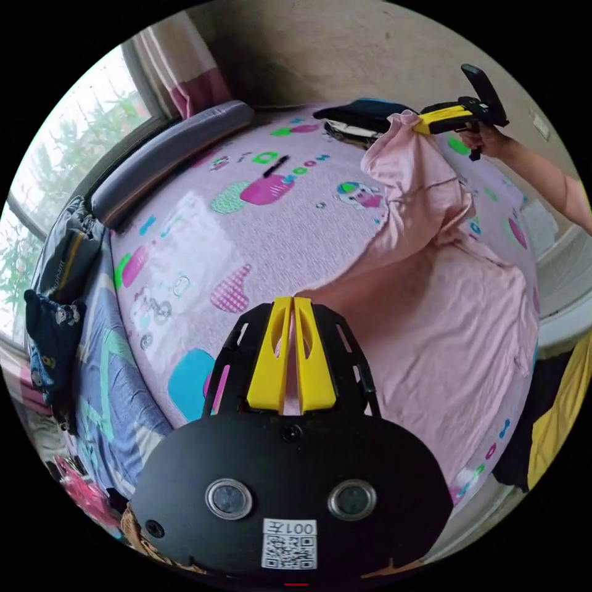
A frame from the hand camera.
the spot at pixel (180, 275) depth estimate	38 cm
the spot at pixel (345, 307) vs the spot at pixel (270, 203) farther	The spot at pixel (270, 203)
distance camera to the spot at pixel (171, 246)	42 cm
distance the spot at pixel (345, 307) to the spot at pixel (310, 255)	13 cm
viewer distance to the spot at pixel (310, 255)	35 cm
